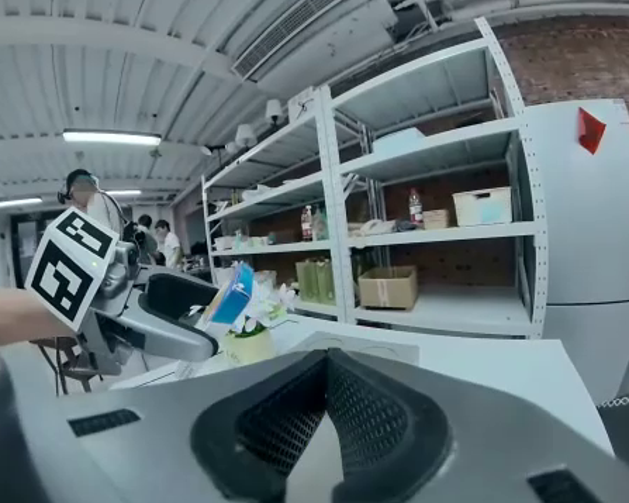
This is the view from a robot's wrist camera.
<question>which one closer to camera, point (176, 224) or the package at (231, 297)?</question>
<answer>The package at (231, 297)</answer>
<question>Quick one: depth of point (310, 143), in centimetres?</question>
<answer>164.8 cm</answer>
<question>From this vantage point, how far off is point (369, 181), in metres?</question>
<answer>1.572 m</answer>
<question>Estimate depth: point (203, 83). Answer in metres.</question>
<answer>1.797 m</answer>
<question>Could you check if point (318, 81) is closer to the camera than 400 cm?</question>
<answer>Yes</answer>
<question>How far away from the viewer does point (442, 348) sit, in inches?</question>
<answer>15.6 in</answer>
